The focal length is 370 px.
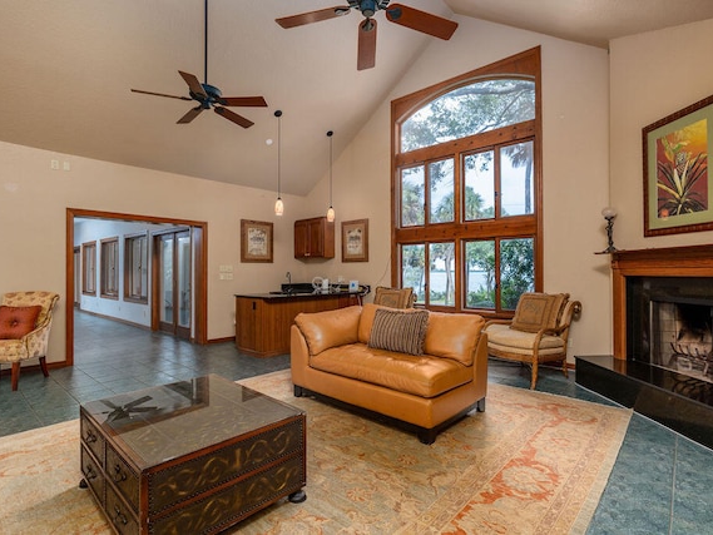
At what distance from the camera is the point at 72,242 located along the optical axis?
17.1ft

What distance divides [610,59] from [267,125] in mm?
4537

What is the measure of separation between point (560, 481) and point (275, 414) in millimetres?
1698

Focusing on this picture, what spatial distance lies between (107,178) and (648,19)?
6.61 metres

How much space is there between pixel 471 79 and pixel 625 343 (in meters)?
4.10

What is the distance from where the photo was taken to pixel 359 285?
6767 millimetres

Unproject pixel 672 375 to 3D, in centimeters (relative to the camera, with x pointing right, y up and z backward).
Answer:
(283, -97, -320)

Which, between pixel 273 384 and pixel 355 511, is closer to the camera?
pixel 355 511

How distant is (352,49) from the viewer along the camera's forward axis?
510cm

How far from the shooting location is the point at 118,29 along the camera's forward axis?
3.85 meters

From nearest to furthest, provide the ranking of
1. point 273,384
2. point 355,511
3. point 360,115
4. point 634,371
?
point 355,511, point 634,371, point 273,384, point 360,115

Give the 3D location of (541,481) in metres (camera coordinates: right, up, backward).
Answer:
(1.09, -1.26, -2.13)

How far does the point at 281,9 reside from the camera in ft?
13.9

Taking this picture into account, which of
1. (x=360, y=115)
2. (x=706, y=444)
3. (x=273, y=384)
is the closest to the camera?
(x=706, y=444)

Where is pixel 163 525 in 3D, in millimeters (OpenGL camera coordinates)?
(-784, -1055, -1567)

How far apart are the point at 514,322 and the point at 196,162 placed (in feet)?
17.2

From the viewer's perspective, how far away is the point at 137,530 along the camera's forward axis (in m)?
1.55

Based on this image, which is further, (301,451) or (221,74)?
(221,74)

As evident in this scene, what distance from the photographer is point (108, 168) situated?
544 centimetres

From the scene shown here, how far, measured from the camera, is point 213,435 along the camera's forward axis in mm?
1815

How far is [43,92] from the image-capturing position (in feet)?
13.9

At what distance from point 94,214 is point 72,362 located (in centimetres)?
199

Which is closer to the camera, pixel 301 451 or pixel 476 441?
pixel 301 451
